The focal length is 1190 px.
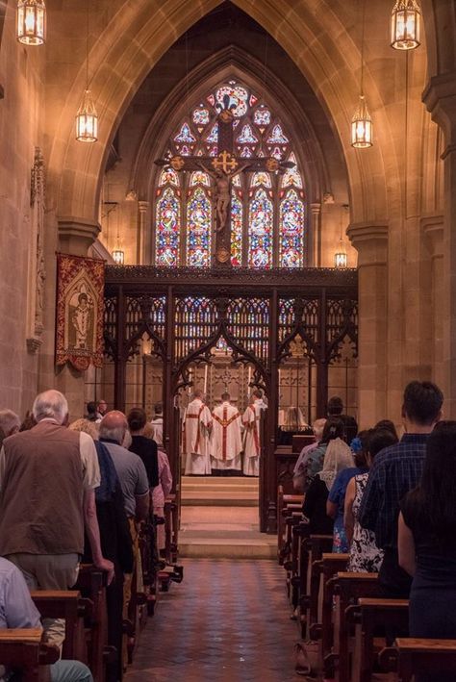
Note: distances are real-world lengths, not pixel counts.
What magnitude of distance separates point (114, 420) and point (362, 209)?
9.68 metres

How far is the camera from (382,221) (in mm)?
16266

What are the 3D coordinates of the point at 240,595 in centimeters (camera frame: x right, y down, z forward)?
(11, 242, 1131)

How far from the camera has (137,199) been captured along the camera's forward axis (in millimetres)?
25672

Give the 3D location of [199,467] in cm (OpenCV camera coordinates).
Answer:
(-54, 241, 2264)

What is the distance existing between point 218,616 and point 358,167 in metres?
8.20

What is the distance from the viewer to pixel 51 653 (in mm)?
4105

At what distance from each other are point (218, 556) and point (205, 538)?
912 millimetres

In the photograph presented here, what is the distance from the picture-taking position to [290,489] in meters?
15.7

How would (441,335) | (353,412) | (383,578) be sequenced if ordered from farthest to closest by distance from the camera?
(353,412), (441,335), (383,578)

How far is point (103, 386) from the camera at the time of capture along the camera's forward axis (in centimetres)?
2280

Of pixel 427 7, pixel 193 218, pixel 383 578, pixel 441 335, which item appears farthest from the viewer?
pixel 193 218

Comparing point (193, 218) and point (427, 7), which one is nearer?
point (427, 7)

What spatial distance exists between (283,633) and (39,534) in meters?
4.17

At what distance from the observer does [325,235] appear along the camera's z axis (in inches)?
1001

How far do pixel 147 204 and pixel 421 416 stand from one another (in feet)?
69.4

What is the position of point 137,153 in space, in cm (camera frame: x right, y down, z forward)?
(-195, -402, 2558)

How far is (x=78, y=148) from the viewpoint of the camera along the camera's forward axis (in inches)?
634

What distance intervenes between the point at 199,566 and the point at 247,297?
4.64 metres

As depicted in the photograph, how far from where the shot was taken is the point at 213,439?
74.9ft

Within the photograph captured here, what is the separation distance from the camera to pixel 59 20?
16125 millimetres

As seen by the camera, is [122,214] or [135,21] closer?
[135,21]
